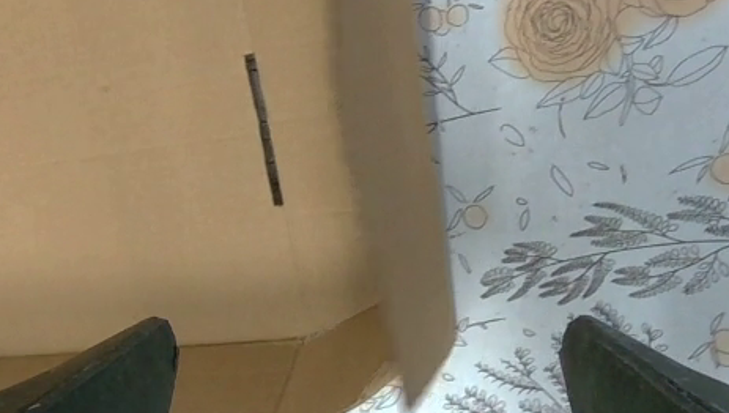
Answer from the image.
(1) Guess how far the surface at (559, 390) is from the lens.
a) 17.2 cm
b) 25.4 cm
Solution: b
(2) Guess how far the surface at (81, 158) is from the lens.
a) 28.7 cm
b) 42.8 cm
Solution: a
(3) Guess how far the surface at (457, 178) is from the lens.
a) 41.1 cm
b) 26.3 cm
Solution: b
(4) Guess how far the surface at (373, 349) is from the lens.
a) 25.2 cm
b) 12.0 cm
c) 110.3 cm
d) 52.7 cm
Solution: a
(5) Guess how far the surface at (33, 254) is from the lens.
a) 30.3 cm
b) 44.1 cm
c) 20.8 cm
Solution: a
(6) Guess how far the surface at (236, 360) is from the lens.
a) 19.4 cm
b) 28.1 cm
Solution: b
